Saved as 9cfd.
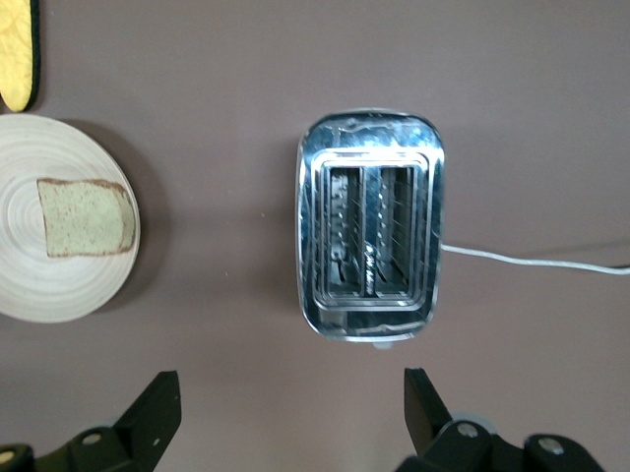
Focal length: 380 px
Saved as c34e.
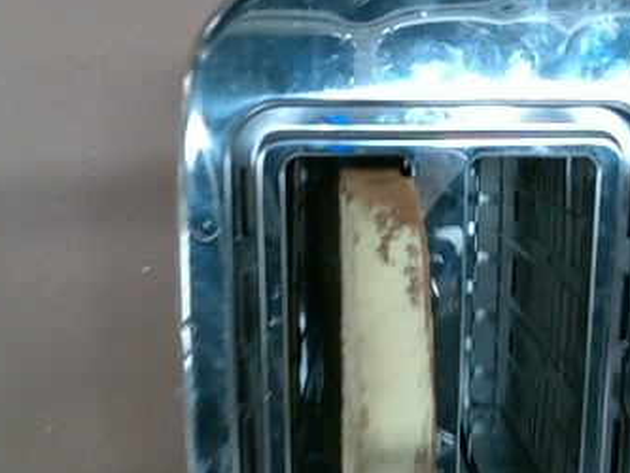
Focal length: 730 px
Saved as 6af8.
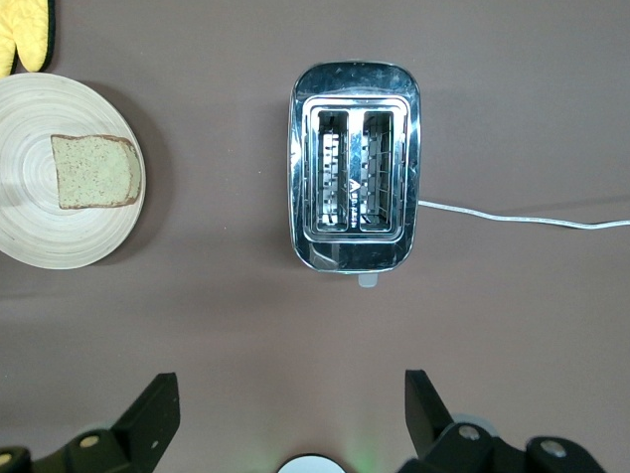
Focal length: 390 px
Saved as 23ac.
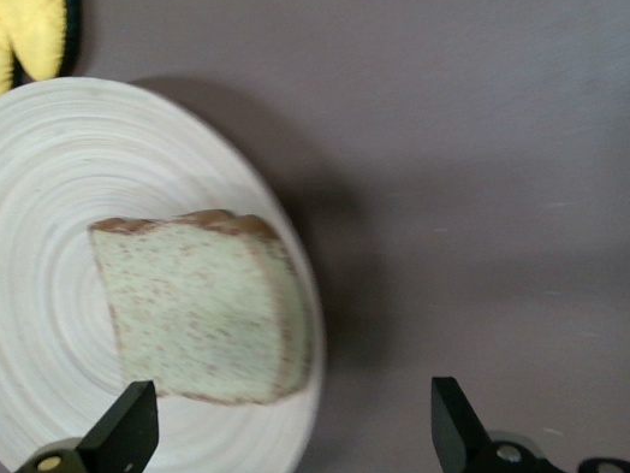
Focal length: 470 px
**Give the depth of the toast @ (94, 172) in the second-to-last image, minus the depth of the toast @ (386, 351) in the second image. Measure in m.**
0.419 m.

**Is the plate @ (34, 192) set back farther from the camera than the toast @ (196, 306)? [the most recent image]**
Yes.

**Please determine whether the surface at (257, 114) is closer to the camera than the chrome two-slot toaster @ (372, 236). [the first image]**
No.

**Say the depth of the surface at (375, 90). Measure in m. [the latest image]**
~0.251 m.

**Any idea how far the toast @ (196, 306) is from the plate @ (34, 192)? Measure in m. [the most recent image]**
~0.145 m.

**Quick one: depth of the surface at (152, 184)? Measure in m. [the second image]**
~0.392 m.

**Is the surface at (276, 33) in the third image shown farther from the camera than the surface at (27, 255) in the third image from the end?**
Yes.

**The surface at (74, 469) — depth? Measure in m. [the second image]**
~0.421 m.

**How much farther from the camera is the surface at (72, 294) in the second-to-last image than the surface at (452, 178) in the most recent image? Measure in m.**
0.420 m.

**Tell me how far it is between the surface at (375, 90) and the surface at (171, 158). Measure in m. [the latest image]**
~0.123 m.

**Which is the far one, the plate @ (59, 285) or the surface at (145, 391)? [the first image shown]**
The plate @ (59, 285).

